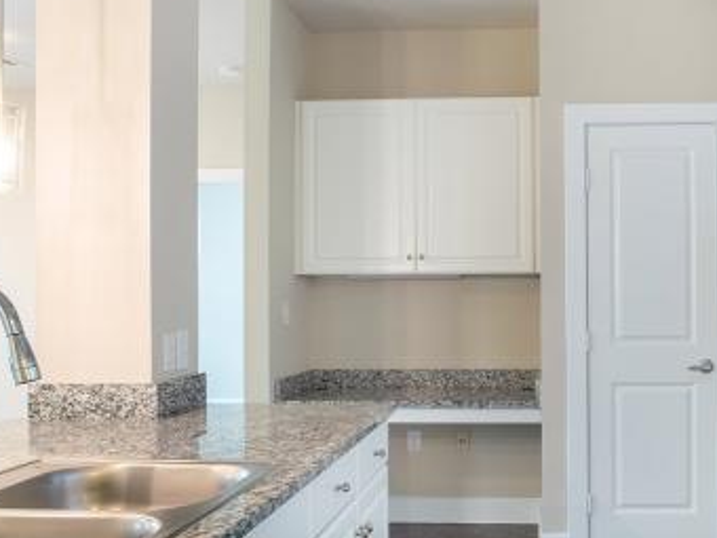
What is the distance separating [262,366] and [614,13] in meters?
2.41

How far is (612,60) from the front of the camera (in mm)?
3631

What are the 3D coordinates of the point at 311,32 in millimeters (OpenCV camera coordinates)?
(-221, -1305, 4611)

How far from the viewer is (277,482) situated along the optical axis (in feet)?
5.00

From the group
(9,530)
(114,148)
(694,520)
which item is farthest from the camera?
(694,520)

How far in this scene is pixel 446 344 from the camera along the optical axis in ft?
14.5

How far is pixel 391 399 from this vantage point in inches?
166

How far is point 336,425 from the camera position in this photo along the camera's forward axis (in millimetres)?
2188

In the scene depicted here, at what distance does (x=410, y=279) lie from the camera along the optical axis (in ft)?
14.7

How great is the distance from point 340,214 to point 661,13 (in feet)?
6.21

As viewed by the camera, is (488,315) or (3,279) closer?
(488,315)

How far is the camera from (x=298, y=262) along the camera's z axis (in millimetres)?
4338

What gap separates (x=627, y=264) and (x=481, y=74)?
149cm

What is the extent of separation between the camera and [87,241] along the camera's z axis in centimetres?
252

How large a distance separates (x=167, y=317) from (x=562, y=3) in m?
2.39

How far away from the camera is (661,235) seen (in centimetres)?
352

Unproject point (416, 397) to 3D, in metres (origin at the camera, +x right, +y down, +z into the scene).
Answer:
(0.32, 0.68, 4.12)

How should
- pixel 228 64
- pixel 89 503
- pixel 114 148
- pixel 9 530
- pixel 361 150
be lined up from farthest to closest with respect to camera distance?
pixel 228 64
pixel 361 150
pixel 114 148
pixel 89 503
pixel 9 530

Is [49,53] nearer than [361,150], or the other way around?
[49,53]

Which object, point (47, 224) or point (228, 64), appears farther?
point (228, 64)

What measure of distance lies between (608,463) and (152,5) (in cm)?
261

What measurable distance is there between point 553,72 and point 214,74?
2595mm

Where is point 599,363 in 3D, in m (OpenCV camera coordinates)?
(1.14, 0.45, 3.52)
